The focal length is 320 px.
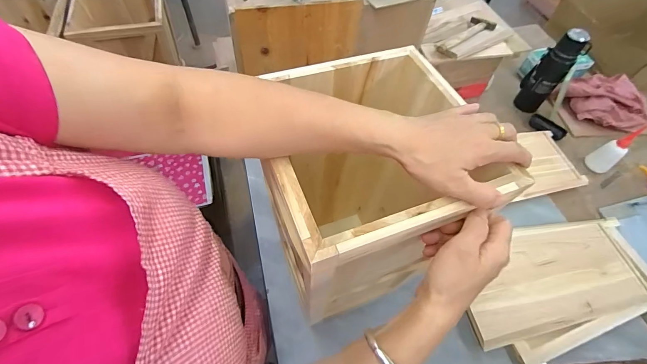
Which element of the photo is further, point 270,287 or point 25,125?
point 270,287

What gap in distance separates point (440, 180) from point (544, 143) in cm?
86.0

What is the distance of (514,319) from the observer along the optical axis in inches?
26.28

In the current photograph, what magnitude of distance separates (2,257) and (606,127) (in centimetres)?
137.4

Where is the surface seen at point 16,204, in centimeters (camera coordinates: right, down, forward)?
(-17.3, 1.3, 18.0)

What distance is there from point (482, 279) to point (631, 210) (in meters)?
0.892

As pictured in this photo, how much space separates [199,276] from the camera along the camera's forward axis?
0.911ft

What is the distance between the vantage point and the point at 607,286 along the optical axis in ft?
2.347

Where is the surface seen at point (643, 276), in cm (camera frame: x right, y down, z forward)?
(72.4, 21.3, 73.2)

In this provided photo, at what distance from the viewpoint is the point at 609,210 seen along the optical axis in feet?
2.879

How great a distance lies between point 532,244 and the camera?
759 mm

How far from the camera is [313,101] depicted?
1.011ft

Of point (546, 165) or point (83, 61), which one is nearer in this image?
point (83, 61)

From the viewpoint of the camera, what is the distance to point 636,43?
4.530 ft

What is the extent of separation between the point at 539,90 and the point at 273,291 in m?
0.977

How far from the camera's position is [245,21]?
69.1cm

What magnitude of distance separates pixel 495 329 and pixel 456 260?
0.471 metres

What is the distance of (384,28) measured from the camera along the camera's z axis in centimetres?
77.4

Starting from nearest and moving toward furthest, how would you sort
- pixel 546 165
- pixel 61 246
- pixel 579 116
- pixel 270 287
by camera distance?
pixel 61 246, pixel 270 287, pixel 546 165, pixel 579 116

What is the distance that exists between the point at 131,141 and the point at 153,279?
0.444ft

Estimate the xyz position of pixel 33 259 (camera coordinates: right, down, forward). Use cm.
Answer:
(-16.1, 4.3, 17.9)

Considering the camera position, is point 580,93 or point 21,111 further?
point 580,93

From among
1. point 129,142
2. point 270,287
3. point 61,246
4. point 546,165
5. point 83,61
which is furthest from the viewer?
point 546,165
